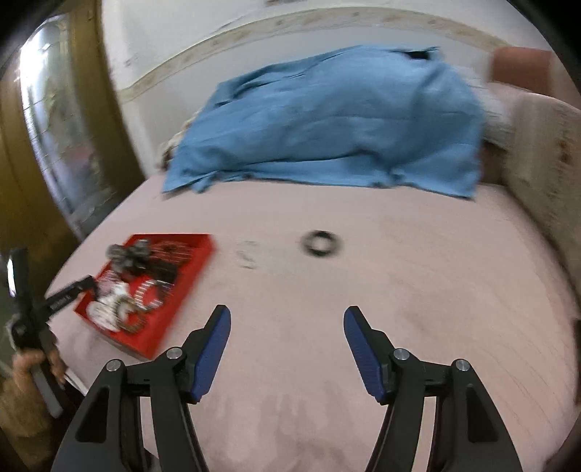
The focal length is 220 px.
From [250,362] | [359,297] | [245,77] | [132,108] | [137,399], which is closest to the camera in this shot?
[137,399]

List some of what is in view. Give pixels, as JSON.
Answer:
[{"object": "black ring", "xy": [321, 244]}]

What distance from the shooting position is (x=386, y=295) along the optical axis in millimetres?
269

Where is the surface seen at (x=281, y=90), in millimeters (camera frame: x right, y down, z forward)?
(-18, -520, 588)

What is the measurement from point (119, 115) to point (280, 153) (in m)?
1.106

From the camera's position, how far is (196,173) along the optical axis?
654 mm

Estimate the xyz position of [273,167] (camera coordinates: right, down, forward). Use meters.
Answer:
(-0.039, -0.231, 0.588)

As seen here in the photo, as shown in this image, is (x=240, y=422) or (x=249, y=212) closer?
(x=240, y=422)

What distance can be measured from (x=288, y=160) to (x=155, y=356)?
546 millimetres

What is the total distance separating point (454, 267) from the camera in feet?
0.891

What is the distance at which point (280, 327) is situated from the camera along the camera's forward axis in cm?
26.2

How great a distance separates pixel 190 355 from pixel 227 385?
176mm

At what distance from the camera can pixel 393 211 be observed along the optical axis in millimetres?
398

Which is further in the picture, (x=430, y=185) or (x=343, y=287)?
(x=430, y=185)

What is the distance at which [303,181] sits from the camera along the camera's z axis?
541mm

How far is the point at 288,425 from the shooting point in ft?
0.549

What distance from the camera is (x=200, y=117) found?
0.718 m

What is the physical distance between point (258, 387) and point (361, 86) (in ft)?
2.038
